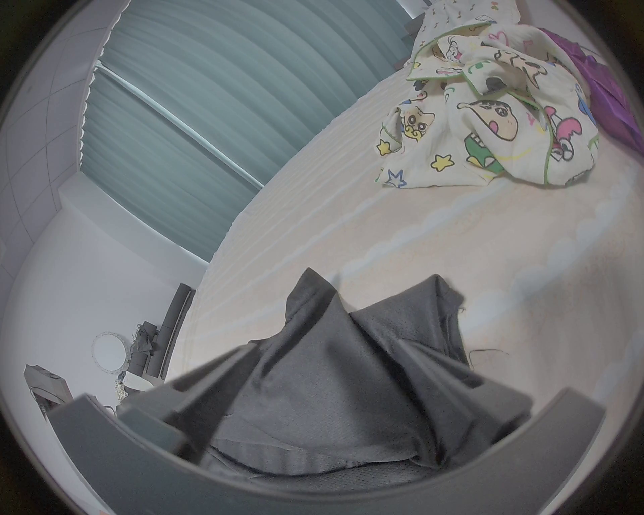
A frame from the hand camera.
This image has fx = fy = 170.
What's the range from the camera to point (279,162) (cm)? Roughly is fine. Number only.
133
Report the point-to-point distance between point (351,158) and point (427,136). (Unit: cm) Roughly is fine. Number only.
21
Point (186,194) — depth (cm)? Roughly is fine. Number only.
147
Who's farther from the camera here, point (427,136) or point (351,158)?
point (351,158)
